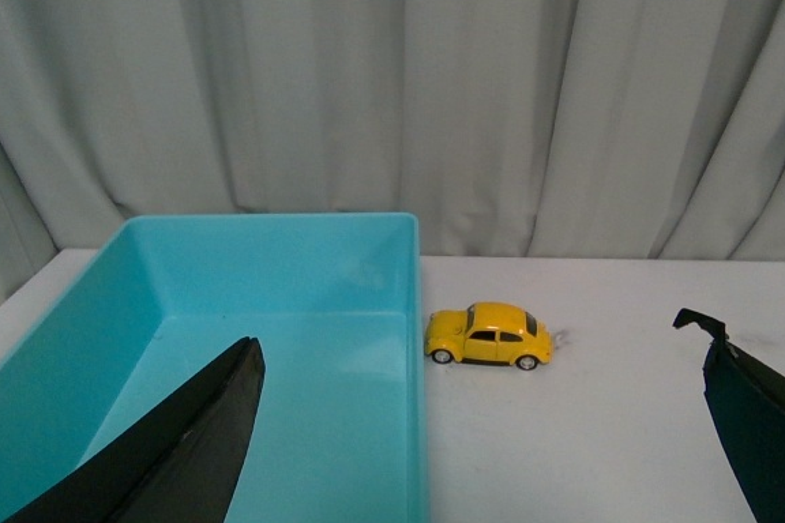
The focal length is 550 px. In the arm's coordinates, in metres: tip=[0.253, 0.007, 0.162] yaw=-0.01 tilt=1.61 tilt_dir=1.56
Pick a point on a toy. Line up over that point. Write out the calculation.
Toy: pixel (487, 334)
Spot straight below the gripper: below the picture
Error right in the picture ≈ 0.048 m
Error up in the picture ≈ 0.262 m
Picture right, in the arm's axes = (cos(yaw), sin(yaw)) = (cos(-0.01), sin(-0.01)) = (1.000, -0.010)
Picture up, in the arm's axes = (-sin(yaw), cos(yaw)) = (0.010, 1.000)
Move = error right × picture right + error up × picture up = 0.048 × (1.000, -0.010) + 0.262 × (0.010, 1.000) = (0.051, 0.262) m
Goal = tip + move = (0.253, 0.007) + (0.051, 0.262) = (0.304, 0.269) m
Distance to move = √(0.051² + 0.262²) = 0.267 m
Already lined up (within 0.02 m)? 0.267 ≥ 0.02, so no
